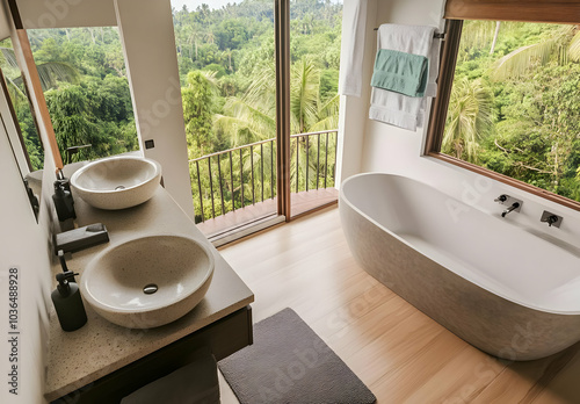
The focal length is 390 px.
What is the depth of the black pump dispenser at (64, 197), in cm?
173.0
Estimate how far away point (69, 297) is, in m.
1.181
